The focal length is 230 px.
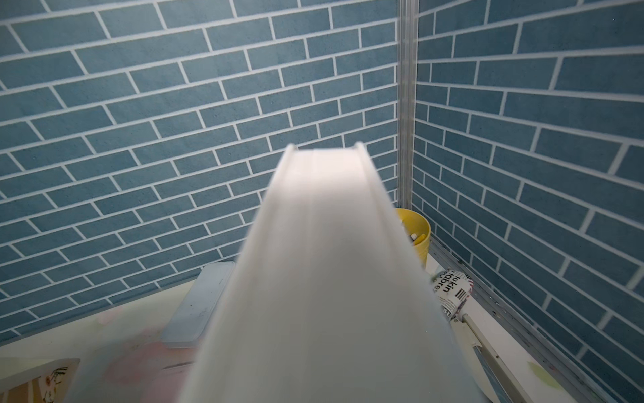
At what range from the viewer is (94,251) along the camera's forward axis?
1.884 ft

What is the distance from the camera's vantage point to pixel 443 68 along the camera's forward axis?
483mm

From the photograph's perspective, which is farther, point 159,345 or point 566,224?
point 159,345

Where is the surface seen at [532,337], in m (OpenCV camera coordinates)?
(0.376, 0.217, 0.407)

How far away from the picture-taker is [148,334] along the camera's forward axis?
0.521 meters

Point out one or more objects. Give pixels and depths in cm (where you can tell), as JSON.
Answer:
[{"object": "white pencil case", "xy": [198, 306], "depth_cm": 52.2}, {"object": "yellow pot", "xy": [416, 232]}, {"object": "printed roll", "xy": [452, 289], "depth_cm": 43.6}]

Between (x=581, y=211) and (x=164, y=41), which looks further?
(x=164, y=41)

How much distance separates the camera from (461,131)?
1.606 feet

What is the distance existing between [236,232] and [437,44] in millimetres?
653

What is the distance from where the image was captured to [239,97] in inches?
19.72

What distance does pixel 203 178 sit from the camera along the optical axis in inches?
22.33

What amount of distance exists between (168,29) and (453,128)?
0.608 metres

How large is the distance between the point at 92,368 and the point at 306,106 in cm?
70.1

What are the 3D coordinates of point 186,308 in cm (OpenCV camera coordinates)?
(-32.1, 21.6, 52.2)

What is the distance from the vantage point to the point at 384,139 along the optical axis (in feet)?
2.018

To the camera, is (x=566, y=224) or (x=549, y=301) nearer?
(x=566, y=224)

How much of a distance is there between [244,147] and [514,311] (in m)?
0.676

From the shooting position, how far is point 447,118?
0.512 metres
